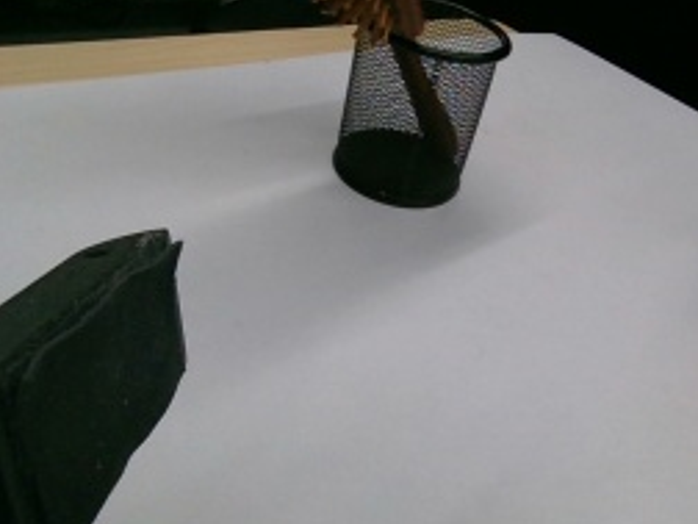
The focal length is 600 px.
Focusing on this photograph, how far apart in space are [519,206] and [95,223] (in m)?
0.246

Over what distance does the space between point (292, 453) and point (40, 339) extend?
0.173 meters

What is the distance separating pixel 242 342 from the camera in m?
0.266

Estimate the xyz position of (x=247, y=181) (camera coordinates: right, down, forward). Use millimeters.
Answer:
(-56, -46, 354)

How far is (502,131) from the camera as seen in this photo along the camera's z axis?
464 millimetres

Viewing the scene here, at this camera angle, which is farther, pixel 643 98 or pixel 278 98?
pixel 643 98

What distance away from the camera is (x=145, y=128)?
376 mm

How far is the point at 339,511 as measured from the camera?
0.705ft

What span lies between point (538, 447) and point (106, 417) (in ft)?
0.686

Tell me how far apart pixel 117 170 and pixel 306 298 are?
0.132 metres

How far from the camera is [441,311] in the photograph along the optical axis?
0.298 m

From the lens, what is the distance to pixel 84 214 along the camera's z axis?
31.0 centimetres

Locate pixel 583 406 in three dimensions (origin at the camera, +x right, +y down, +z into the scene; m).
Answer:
(0.108, 0.066, 0.266)

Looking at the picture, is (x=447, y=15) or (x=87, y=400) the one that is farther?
(x=447, y=15)

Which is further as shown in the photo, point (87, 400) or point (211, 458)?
point (211, 458)

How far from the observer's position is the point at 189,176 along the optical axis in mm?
348

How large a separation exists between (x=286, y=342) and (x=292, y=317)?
0.050 ft

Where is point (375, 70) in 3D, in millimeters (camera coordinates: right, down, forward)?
(15, -102, 319)

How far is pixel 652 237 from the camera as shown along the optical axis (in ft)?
1.266

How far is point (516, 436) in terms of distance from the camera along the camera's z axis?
24.9 cm

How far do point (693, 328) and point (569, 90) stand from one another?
12.47 inches

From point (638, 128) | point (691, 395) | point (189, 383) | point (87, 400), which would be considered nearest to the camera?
point (87, 400)

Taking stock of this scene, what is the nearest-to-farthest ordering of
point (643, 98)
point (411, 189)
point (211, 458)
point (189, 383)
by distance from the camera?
point (211, 458) → point (189, 383) → point (411, 189) → point (643, 98)
